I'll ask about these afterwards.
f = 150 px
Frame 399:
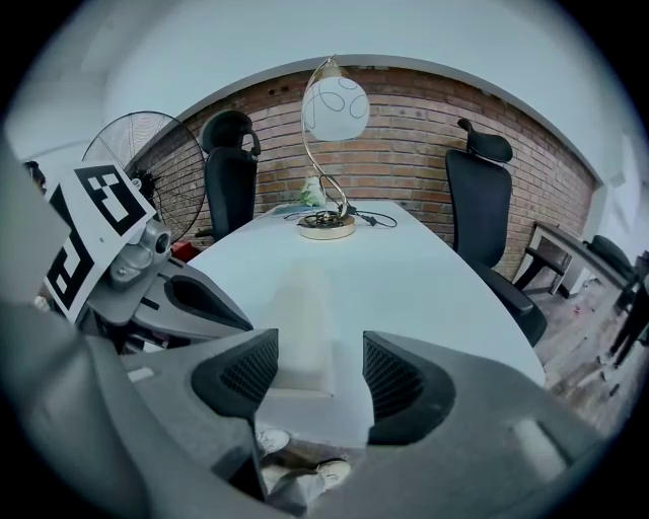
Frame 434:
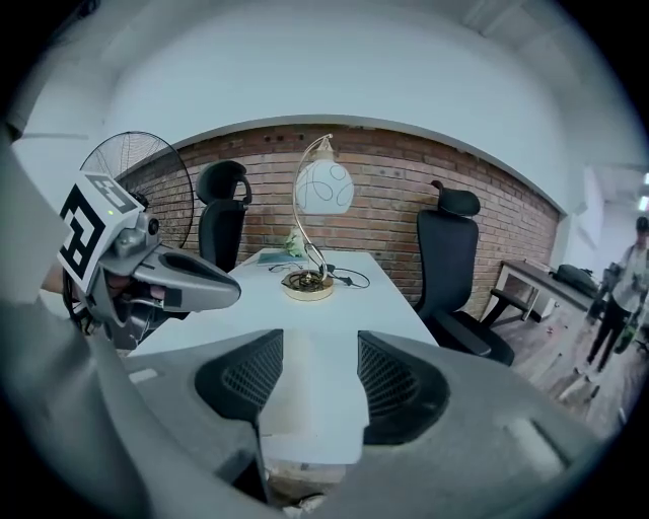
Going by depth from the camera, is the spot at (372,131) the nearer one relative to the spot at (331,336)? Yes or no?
no
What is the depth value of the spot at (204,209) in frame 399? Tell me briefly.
The depth is 958 mm.
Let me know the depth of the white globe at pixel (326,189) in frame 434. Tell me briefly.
The white globe at pixel (326,189) in frame 434 sits about 280 mm away.
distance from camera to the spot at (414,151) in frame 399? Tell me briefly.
Estimated at 590 mm.
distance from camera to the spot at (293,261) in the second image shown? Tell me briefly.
The camera is 655 mm from the spot at (293,261) in the second image shown.
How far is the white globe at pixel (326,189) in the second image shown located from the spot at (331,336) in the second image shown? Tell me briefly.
The distance is about 286 mm.
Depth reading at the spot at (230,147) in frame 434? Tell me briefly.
Somewhere near 731 mm.
